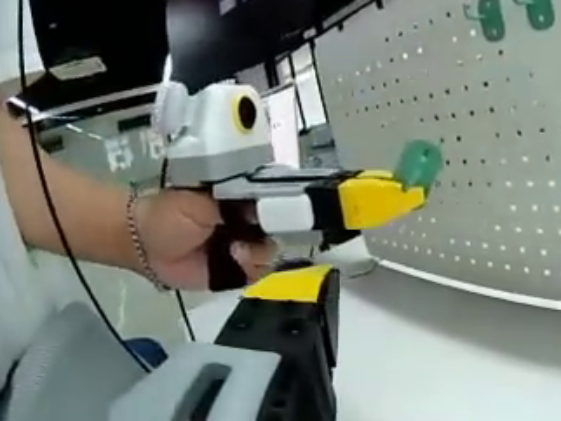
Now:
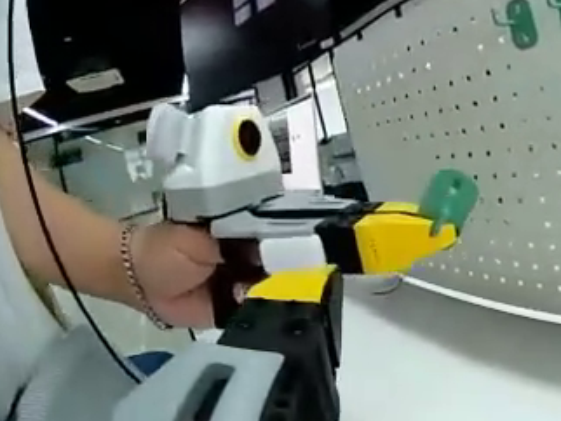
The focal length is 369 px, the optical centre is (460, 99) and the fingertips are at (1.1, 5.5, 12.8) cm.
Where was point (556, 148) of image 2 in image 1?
[521, 135]
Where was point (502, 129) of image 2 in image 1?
[472, 116]
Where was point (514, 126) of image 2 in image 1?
[483, 113]
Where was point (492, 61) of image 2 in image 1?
[464, 53]
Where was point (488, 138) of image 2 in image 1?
[459, 124]
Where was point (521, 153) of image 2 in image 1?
[489, 140]
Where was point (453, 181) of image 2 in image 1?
[423, 150]
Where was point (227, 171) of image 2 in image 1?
[227, 142]
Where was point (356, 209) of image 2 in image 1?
[339, 175]
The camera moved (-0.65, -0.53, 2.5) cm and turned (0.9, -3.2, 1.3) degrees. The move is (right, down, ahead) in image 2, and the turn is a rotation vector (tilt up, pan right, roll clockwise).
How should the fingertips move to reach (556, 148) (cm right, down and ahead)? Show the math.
Match in image 1: (521, 135)
Lens distortion: too large to triangulate
Depth by eye ~ 31.5 cm
Right of the camera ~ 8.5 cm
Down from the camera ~ 4.4 cm
From the fingertips = (right, down, depth) - fingertips = (8.5, 4.4, 31.5) - (1.1, 5.5, 12.8) = (7.4, -1.1, 18.7) cm
Would the fingertips close on that exact spot? no
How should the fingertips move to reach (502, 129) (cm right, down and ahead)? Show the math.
Match in image 1: (472, 116)
Lens distortion: small
Corrected for the turn = (472, 116) rotated by (-0.9, 3.2, -1.3) degrees = (493, 121)
Disparity in x = 493 - 502 = -9 px, too small to triangulate
Depth by eye ~ 35.2 cm
Right of the camera = (x - centre x) * depth / focal length = (502 - 460) * 35.2 / 369 = 4.0 cm
Down from the camera = (y - centre y) * depth / focal length = (129 - 99) * 35.2 / 369 = 2.9 cm
From the fingertips = (right, down, depth) - fingertips = (4.0, 2.9, 35.2) - (1.1, 5.5, 12.8) = (2.9, -2.6, 22.4) cm
Would the fingertips close on that exact spot? no
